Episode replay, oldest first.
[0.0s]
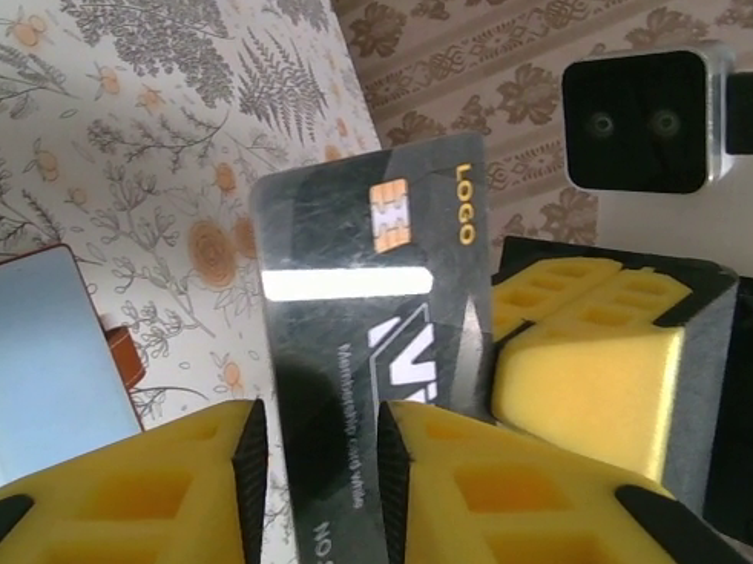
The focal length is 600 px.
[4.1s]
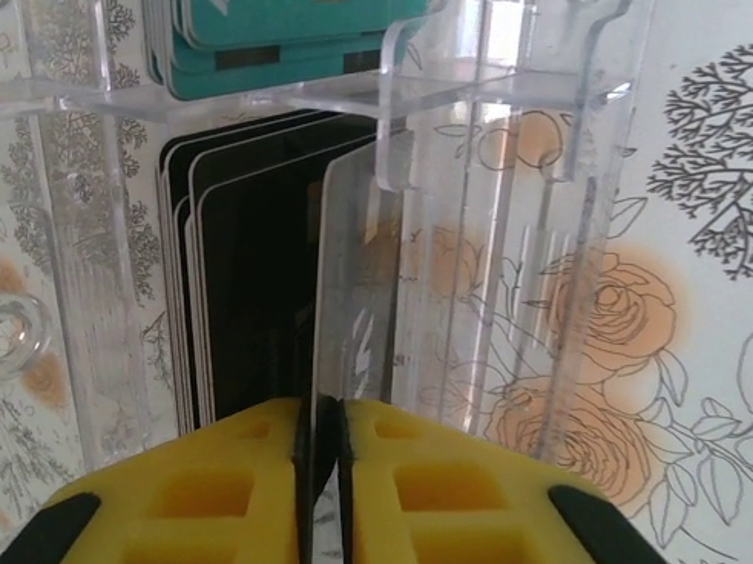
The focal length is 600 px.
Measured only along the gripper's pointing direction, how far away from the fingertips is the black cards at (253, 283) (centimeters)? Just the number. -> 1.1
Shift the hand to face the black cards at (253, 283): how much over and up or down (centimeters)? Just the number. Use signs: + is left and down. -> [+1.1, -2.0]
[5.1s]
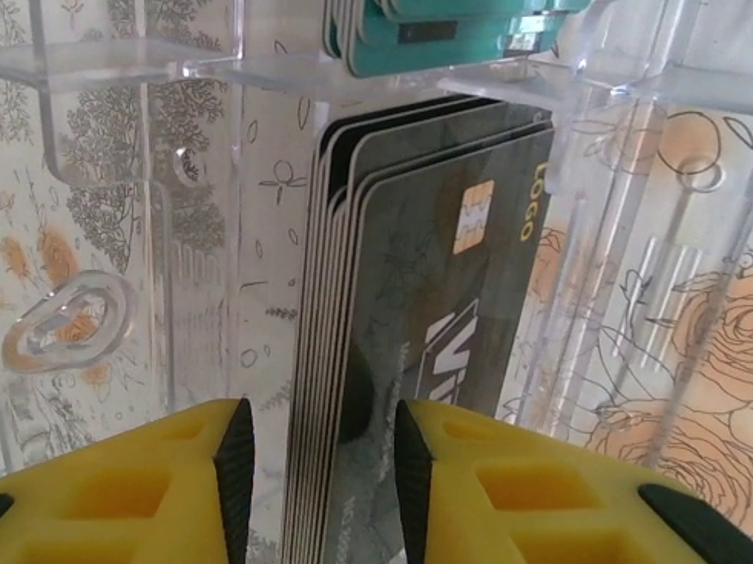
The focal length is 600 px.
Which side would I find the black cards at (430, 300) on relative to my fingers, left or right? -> right
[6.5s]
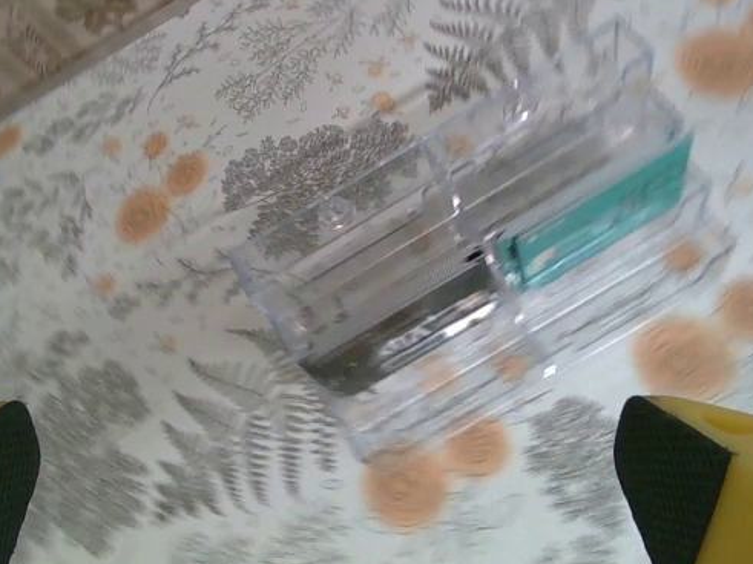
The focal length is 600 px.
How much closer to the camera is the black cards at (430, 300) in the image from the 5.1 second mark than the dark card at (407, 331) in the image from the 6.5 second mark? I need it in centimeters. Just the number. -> 17.5
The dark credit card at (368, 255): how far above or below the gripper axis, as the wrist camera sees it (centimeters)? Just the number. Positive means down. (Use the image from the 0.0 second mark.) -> -2.3
